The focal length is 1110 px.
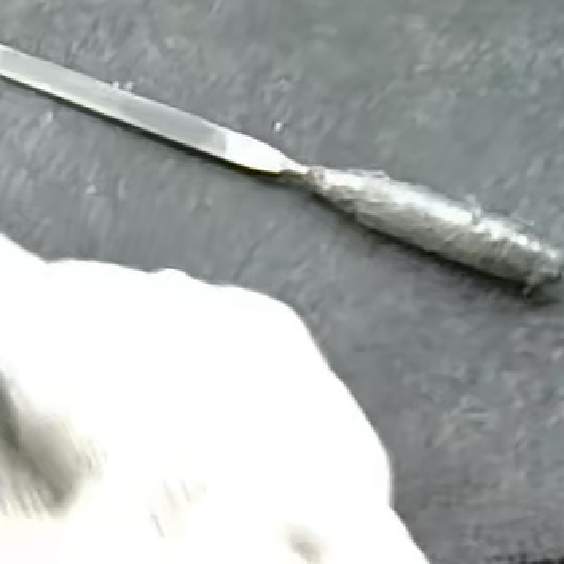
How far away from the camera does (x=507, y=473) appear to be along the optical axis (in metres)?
0.31

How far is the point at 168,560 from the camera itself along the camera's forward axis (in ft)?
0.65

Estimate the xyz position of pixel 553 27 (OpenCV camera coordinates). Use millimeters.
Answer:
(83, -78, 345)

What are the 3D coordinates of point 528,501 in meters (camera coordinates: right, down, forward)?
(0.066, 0.059, 0.305)

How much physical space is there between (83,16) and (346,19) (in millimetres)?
81

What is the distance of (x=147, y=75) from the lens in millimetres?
333

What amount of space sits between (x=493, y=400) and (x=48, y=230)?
0.441 ft

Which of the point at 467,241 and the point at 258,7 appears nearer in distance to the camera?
the point at 467,241

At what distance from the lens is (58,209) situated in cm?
32.0

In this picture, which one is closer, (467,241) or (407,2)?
(467,241)

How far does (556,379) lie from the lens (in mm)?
315

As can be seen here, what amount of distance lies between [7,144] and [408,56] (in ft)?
0.41

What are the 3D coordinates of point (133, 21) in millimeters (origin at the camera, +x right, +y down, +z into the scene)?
(-46, -80, 338)

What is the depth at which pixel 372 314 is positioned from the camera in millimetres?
317

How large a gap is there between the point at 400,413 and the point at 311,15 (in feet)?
0.41

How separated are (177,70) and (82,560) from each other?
0.17 meters

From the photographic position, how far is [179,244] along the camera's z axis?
1.046 feet

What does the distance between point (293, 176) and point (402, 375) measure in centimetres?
6.4

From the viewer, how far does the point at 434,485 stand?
0.30 metres

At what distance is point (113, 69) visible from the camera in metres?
0.33
